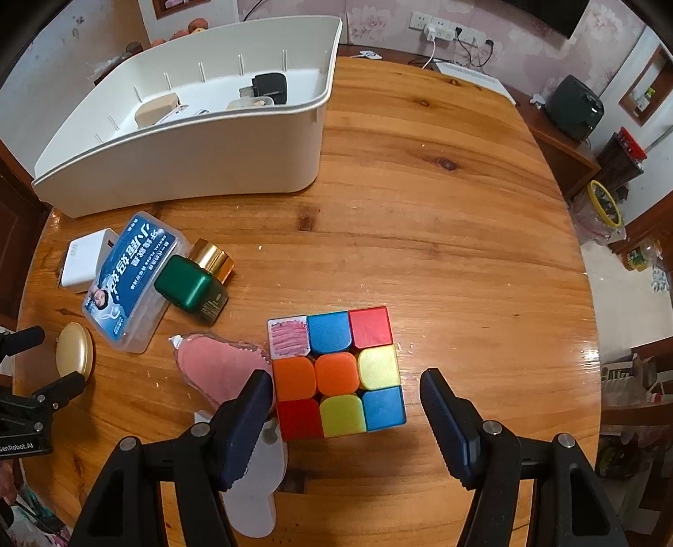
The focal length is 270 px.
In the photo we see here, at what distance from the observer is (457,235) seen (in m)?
0.194

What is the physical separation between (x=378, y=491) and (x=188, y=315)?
167 mm

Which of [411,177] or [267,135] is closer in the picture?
[267,135]

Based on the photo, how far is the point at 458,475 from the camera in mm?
58

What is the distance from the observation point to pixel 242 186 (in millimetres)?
185

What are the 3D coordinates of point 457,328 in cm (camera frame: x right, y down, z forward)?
(8.1, 3.6, 16.7)

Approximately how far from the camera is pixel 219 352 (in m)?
0.139

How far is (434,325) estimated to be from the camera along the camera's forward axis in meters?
0.167

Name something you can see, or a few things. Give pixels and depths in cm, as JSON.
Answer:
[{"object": "round wooden desk", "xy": [454, 238], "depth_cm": 19.3}, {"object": "tan block", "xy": [156, 110], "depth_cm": 22.4}, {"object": "pink puff", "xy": [213, 366], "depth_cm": 13.5}, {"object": "white bin", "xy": [189, 150], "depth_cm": 14.1}, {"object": "gold cap", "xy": [212, 261], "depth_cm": 14.6}, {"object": "colourful puzzle cube", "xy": [337, 373], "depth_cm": 10.4}]

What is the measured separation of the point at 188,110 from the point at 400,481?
1.206 ft

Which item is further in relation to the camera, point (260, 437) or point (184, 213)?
point (184, 213)

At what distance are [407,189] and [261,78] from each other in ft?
0.664

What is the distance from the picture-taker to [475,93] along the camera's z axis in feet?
0.974

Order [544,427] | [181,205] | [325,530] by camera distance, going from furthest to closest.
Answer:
[181,205], [544,427], [325,530]

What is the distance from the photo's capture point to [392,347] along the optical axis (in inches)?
4.31

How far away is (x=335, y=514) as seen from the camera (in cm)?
11.8

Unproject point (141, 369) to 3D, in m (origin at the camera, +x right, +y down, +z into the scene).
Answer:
(-0.137, 0.062, 0.146)

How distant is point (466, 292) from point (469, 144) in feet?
0.561
